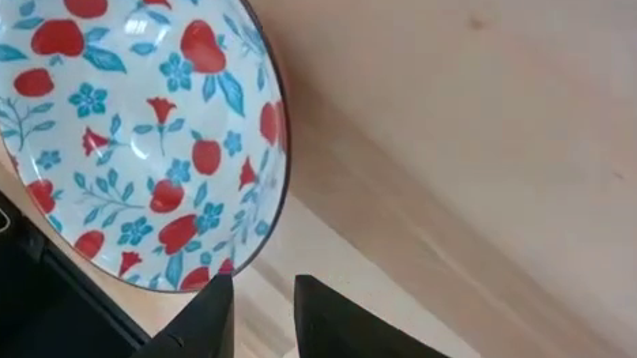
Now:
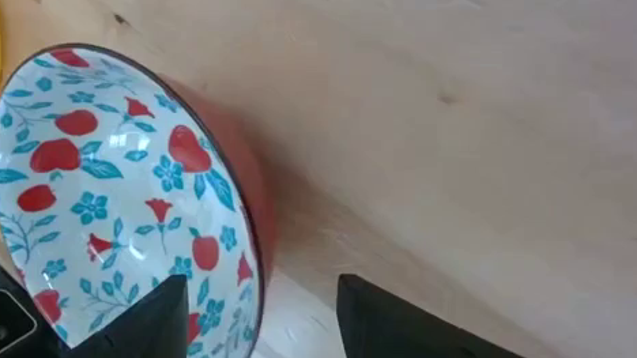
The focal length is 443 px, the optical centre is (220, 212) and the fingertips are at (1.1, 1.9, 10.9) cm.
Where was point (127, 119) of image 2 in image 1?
[140, 6]
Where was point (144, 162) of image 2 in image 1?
[152, 57]
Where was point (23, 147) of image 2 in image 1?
[26, 23]
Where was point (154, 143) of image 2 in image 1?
[165, 38]
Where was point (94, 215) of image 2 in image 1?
[91, 109]
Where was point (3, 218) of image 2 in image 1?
out of view
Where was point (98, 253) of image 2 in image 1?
[95, 148]
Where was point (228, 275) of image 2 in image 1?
[229, 179]
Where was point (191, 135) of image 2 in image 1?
[208, 32]
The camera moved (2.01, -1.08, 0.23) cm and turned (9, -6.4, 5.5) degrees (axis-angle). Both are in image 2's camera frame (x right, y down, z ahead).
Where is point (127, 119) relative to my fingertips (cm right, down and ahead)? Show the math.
In image 1: (140, 6)
Lens distortion: small
With the camera's turn undone = (140, 6) rotated by (-9, 6.4, -5.5) degrees = (179, 93)
Disparity in x = 179 − 127 = 52 px
Pixels from centre = 179 − 220 = -41 px
Depth = (focal length × move right − pixels from centre × move ahead) / disparity = (443 × 2.01 − (-41) × 0.23) / 52 = (890.43 − (-9.43)) / 52 = 899.86 / 52 = 17.3 cm
Right of the camera = (x − centre x) × depth / focal length = (127 − 220) × 17.3 / 443 = -3.6 cm
Down from the camera = (y − centre y) × depth / focal length = (119 − 212) × 17.3 / 443 = -3.6 cm
Offset = (right, down, depth) − fingertips = (-3.6, -3.6, 17.3) − (1.1, 1.9, 10.9) = (-4.7, -5.5, 6.4) cm
If I closed now, would that point be between the fingertips? no
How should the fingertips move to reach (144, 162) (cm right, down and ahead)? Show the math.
In image 1: (152, 57)
Lens distortion: small
With the camera's turn undone = (152, 57) rotated by (-9, 6.4, -5.5) degrees = (193, 137)
Disparity in x = 193 − 144 = 49 px
Pixels from centre = 193 − 220 = -27 px
Depth = (focal length × move right − pixels from centre × move ahead) / disparity = (443 × 2.01 − (-27) × 0.23) / 49 = (890.43 − (-6.21)) / 49 = 896.64 / 49 = 18.3 cm
Right of the camera = (x − centre x) × depth / focal length = (144 − 220) × 18.3 / 443 = -3.1 cm
Down from the camera = (y − centre y) × depth / focal length = (162 − 212) × 18.3 / 443 = -2.1 cm
Offset = (right, down, depth) − fingertips = (-3.1, -2.1, 18.3) − (1.1, 1.9, 10.9) = (-4.2, -4.0, 7.4) cm
If I closed now, would that point be between the fingertips? no
